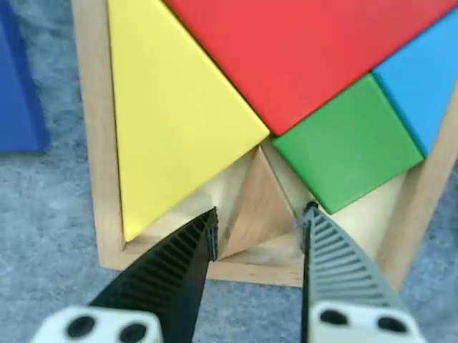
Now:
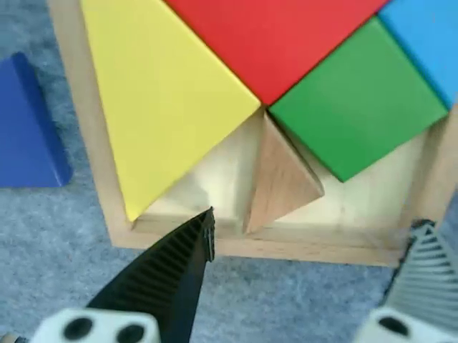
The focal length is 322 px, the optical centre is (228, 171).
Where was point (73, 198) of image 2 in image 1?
[46, 171]
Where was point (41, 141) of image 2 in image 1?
[19, 96]
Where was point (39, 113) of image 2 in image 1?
[19, 65]
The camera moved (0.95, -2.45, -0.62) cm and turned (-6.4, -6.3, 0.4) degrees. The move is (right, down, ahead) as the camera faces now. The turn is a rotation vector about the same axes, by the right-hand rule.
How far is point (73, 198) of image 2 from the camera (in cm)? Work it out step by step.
In image 1: (46, 171)
Lens distortion: small
With the camera's turn undone = (46, 171) rotated by (6.4, 6.3, -0.4) degrees = (89, 137)
Shift in y = 137 − 198 = -61 px
Pixels from centre = 137 − 171 = -34 px
Depth = (focal length × move down − pixels from centre × move ahead) / shift = (322 × (-2.45) − (-34) × (-0.62)) / (-61) = (-788.9 − 21.08) / (-61) = -809.98 / (-61) = 13.3 cm
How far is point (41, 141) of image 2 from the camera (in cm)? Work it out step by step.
In image 1: (19, 96)
Lens distortion: small
With the camera's turn undone = (19, 96) rotated by (6.4, 6.3, -0.4) degrees = (60, 64)
Shift in y = 64 − 141 = -77 px
Pixels from centre = 64 − 171 = -107 px
Depth = (focal length × move down − pixels from centre × move ahead) / shift = (322 × (-2.45) − (-107) × (-0.62)) / (-77) = (-788.9 − 66.34) / (-77) = -855.24 / (-77) = 11.1 cm
